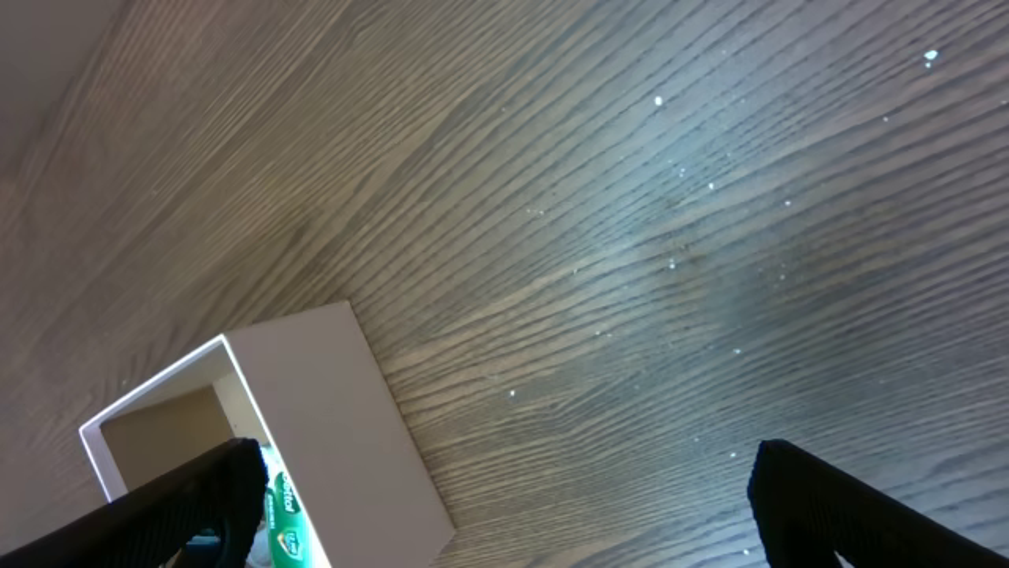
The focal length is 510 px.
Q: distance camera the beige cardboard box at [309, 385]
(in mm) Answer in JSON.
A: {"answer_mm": 314}
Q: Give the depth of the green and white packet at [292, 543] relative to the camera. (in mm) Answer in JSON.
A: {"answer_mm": 325}
